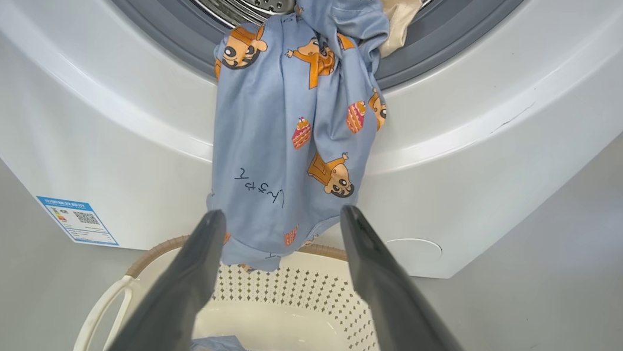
Which object, the garment at pixel [286, 135] or pixel [60, 302], has more distance to the camera?

Pixel [60, 302]

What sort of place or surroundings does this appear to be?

A laundry area with a grey floor

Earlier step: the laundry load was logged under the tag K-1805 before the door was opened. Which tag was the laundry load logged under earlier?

The load was logged under the tag K-1805.

What's the distance from my viewpoint to pixel [45, 249]? Measure in millimeters.

405 mm

Is it the gasket at pixel [463, 16] or pixel [380, 255] that's closer to the camera?

Pixel [380, 255]

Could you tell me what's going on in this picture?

A blue garment with cartoon figures printed on it hangs out of a front-loading washing machine above a cream laundry basket, with two dark gripper fingers in the foreground.

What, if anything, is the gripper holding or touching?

Nothing clearly; its fingers are open near the hanging fabric

